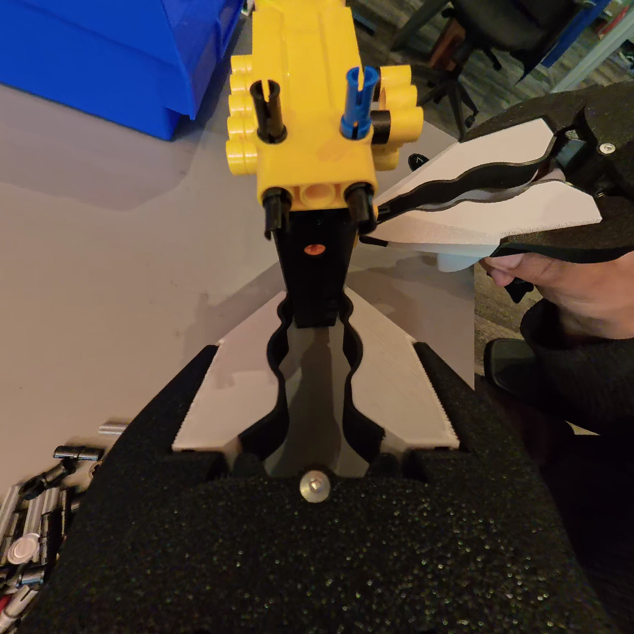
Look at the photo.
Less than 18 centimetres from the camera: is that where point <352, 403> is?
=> yes
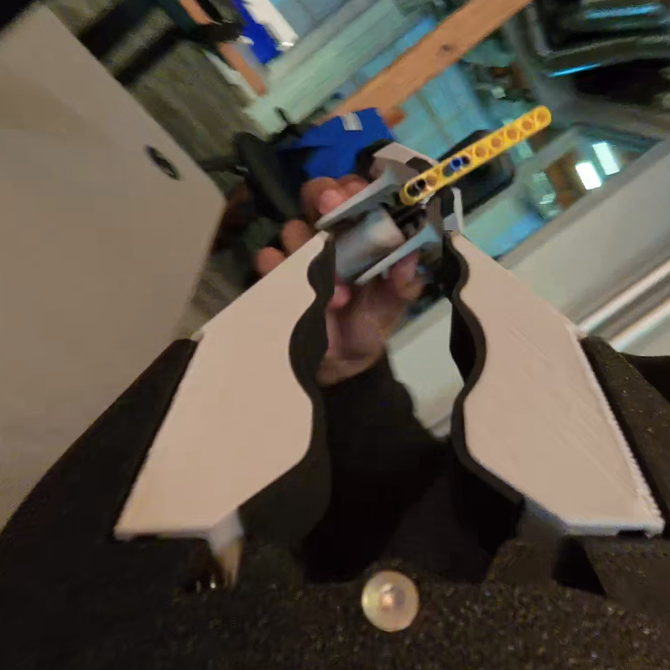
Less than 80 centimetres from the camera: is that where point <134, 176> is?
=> yes
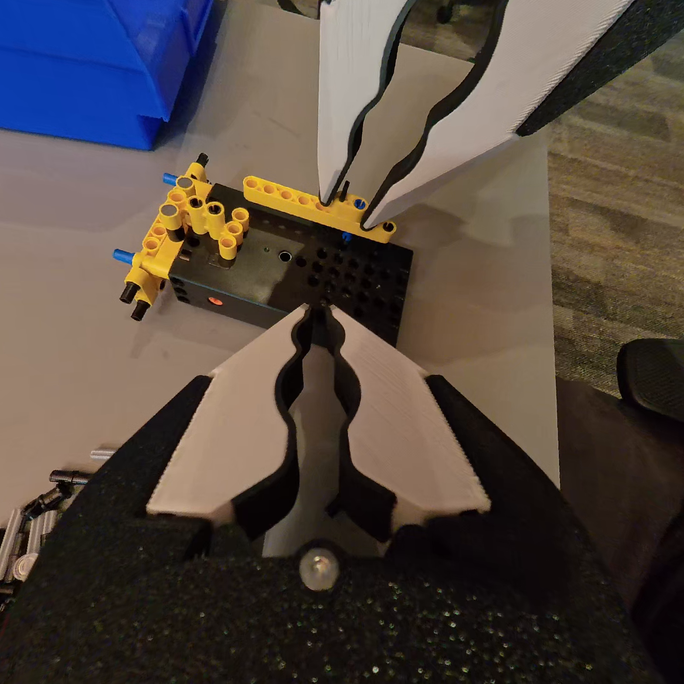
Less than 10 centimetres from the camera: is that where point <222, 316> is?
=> no
